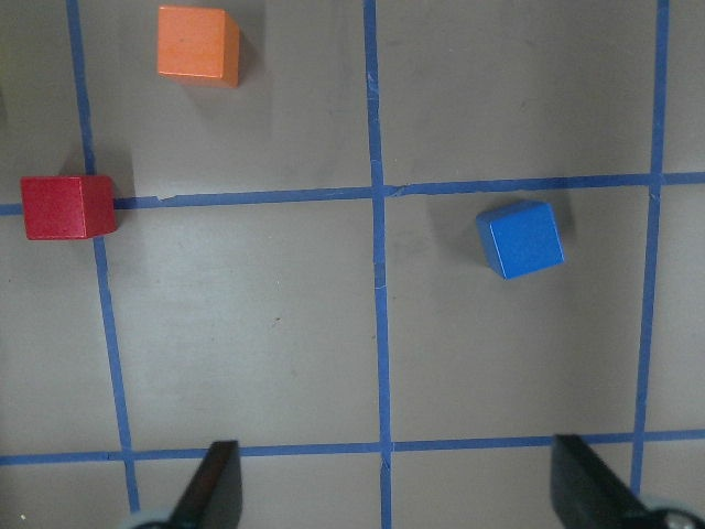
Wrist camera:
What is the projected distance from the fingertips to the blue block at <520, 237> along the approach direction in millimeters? It's 242 mm.
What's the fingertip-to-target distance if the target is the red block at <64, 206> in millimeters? I estimate 352 mm.
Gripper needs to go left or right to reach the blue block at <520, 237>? Right, that's it.
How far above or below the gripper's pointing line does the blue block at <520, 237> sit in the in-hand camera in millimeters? Shift 57 mm up to line up.
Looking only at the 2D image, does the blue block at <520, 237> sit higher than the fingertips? Yes.
